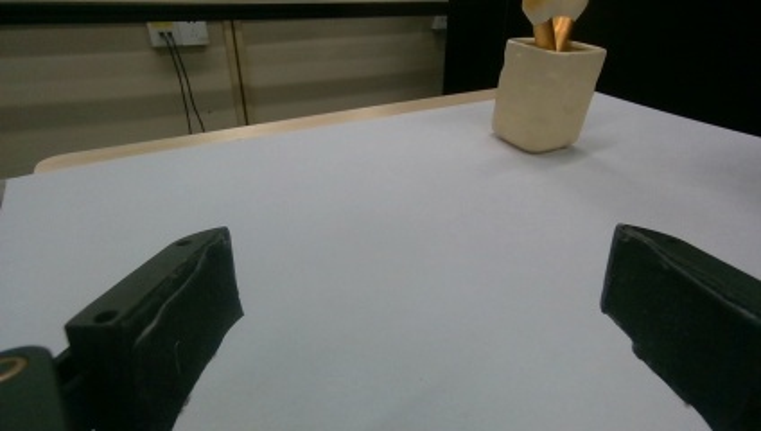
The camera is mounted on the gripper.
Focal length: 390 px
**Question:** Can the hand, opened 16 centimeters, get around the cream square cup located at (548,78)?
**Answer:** yes

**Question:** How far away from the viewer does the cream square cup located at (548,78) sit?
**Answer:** 38.6 centimeters

